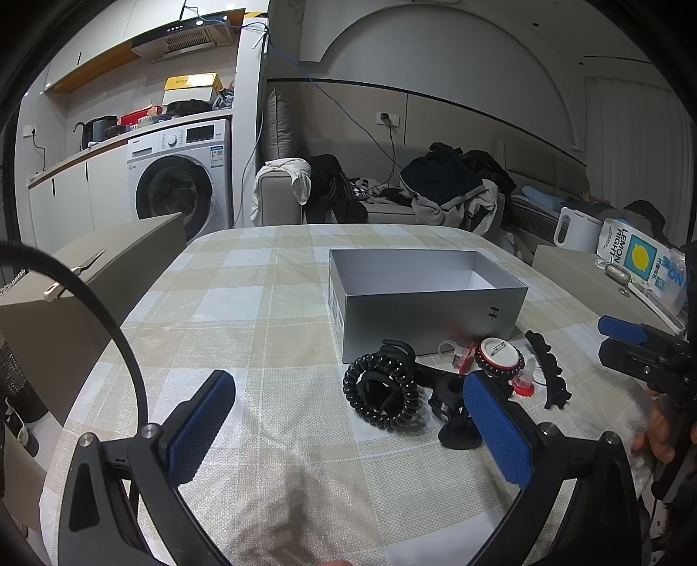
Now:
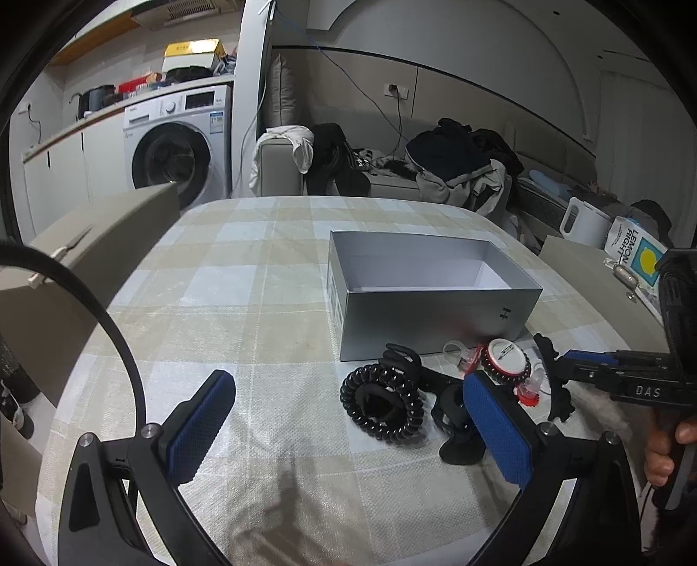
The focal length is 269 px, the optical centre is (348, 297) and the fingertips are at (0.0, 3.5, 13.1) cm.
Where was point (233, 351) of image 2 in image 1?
[244, 358]
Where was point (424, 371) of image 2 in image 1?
[420, 367]
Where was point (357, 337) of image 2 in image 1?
[357, 339]
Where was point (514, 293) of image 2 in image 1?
[500, 292]
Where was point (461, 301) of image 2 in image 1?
[452, 303]
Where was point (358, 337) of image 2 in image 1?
[358, 339]
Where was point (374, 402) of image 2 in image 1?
[375, 392]
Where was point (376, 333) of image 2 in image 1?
[374, 332]
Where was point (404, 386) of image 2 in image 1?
[398, 369]
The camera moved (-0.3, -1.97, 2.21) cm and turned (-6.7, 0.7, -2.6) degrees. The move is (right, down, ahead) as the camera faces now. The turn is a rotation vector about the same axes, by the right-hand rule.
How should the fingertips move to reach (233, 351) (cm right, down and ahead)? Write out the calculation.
Same point in image 1: (244, 358)
Lens distortion: small
Without the rotation = (244, 358) rotated by (6.7, -0.7, 2.6) degrees = (240, 321)
Shift in y = 321 - 351 = -30 px
Pixels from centre = 321 - 297 = 24 px
Depth = (focal length × move down - pixels from centre × move ahead) / shift = (269 × (-1.97) - 24 × 2.21) / (-30) = (-529.93 - 53.04) / (-30) = -582.97 / (-30) = 19.4 cm
Right of the camera ≈ -9.0 cm
Down from the camera ≈ 4.2 cm
From the fingertips = (right, down, depth) - fingertips = (-9.0, 4.2, 19.4) - (0.0, 3.5, 13.1) = (-9.0, 0.7, 6.3) cm
Is that point where the fingertips would close? no
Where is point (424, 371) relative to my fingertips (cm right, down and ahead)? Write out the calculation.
Same point in image 1: (420, 367)
Lens distortion: small
Without the rotation = (420, 367) rotated by (6.7, -0.7, 2.6) degrees = (412, 337)
Shift in y = 337 - 371 = -34 px
Pixels from centre = 337 - 297 = 40 px
Depth = (focal length × move down - pixels from centre × move ahead) / shift = (269 × (-1.97) - 40 × 2.21) / (-34) = (-529.93 - 88.4) / (-34) = -618.33 / (-34) = 18.2 cm
Right of the camera ≈ 5.4 cm
Down from the camera ≈ 5.3 cm
From the fingertips = (right, down, depth) - fingertips = (5.4, 5.3, 18.2) - (0.0, 3.5, 13.1) = (5.4, 1.8, 5.1) cm
Is that point where the fingertips would close? no
